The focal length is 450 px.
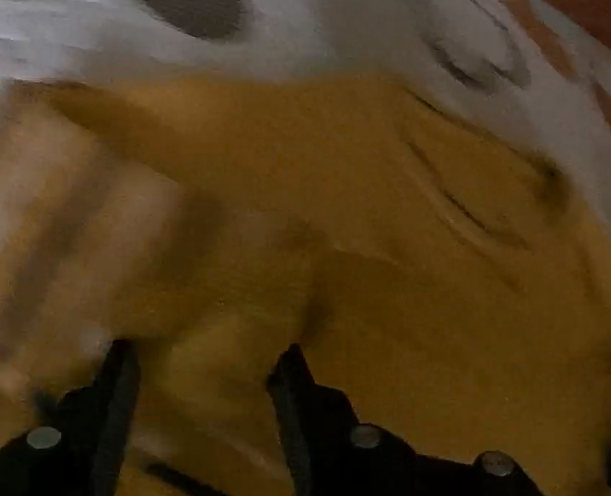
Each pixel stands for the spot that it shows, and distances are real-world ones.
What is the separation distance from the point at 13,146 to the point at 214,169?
76mm

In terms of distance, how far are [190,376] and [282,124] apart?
0.364 ft

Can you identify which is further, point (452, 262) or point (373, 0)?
point (373, 0)

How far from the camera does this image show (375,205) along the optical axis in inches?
7.37

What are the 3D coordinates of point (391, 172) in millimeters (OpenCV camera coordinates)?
(39, -33, 197)

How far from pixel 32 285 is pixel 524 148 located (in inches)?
10.44

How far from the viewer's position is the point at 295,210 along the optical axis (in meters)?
0.172

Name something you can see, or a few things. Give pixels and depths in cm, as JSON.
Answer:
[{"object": "shirt", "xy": [388, 270], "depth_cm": 17.5}]

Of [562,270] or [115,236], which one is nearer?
[115,236]

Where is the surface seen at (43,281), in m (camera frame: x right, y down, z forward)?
(-0.081, 0.011, 0.122)

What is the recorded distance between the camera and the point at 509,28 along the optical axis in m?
0.318

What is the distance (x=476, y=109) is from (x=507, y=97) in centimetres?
4.5

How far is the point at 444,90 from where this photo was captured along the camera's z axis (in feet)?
0.828

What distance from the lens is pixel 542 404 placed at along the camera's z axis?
0.182m

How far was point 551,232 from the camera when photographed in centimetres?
22.9

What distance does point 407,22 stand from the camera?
264mm

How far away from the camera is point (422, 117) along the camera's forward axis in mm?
218
